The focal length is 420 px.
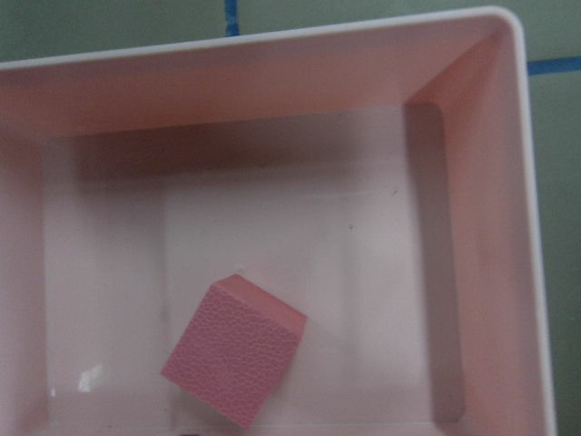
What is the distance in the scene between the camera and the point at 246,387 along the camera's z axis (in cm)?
23.9

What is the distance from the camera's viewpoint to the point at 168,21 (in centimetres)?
32.4

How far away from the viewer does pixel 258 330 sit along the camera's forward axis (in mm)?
240

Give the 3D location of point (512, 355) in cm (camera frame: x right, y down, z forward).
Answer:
(11.3, 7.1, 21.5)

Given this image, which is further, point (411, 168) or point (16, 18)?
point (16, 18)

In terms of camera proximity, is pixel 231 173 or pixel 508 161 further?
pixel 231 173

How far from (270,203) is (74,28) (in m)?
0.211

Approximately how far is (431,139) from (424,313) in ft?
0.401

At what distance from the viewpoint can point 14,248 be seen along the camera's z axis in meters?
0.296

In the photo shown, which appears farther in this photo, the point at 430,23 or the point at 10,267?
the point at 10,267

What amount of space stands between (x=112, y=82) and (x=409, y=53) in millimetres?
169

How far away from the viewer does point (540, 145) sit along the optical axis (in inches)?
11.43

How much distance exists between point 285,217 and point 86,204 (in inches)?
6.01

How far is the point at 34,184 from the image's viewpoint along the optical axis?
1.045 feet

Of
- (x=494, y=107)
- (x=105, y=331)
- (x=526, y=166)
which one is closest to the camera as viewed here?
(x=526, y=166)

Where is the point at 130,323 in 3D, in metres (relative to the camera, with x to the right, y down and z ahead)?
(-0.119, 0.079, 0.310)

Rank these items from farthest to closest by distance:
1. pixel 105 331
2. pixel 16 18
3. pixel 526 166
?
1. pixel 16 18
2. pixel 105 331
3. pixel 526 166

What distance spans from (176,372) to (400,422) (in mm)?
157

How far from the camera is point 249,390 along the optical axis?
0.782ft

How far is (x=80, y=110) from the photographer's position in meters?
0.279

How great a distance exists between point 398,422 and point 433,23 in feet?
0.821

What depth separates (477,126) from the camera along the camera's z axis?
244 millimetres

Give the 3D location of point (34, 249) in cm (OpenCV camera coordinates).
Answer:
(-19.2, 2.4, 31.3)
